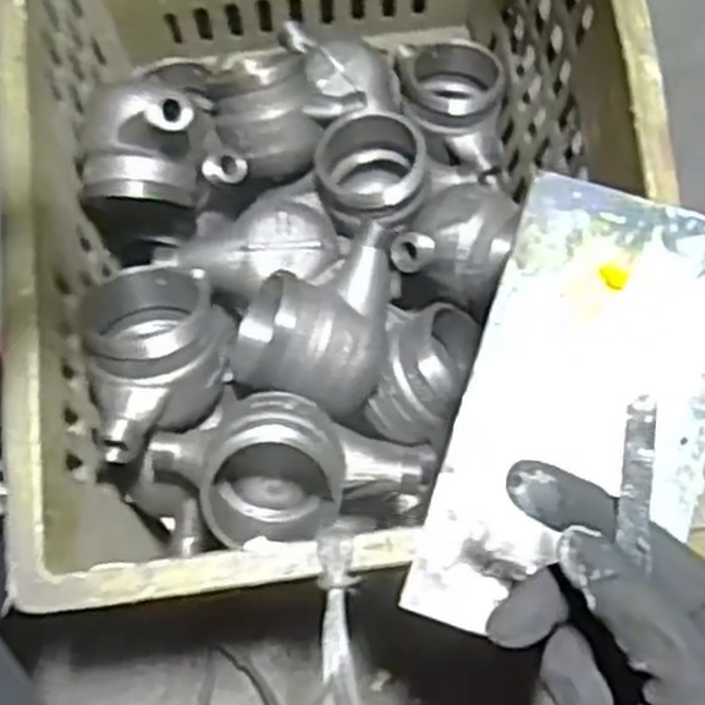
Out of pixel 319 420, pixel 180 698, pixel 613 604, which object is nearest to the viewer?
pixel 613 604

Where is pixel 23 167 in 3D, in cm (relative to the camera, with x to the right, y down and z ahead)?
(-18.7, -10.5, 54.2)

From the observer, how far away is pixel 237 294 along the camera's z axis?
27.35 inches

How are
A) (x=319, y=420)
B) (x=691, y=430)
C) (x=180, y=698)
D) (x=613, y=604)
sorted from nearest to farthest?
(x=613, y=604)
(x=691, y=430)
(x=319, y=420)
(x=180, y=698)

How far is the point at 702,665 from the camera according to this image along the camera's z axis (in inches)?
12.00

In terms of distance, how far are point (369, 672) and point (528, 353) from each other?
1.285 ft

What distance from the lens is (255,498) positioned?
63.4 cm

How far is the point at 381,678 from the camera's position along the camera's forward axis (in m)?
0.775

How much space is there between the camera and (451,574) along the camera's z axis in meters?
0.472

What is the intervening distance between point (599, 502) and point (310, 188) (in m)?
0.474

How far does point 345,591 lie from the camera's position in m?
0.469

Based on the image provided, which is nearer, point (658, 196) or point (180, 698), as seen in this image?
point (658, 196)

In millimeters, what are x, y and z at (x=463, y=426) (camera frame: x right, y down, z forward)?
(57, 38, 491)

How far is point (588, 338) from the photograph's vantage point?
0.498 meters

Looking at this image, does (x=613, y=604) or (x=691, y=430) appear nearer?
(x=613, y=604)

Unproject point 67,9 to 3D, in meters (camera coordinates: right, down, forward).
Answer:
(-0.208, -0.250, 0.697)

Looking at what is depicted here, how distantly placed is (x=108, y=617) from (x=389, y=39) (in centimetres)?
57.8

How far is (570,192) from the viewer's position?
52.1 centimetres

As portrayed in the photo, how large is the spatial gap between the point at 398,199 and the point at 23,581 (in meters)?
0.393

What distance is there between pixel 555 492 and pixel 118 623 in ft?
1.770

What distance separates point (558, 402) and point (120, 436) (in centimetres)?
26.0

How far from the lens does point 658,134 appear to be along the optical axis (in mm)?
529
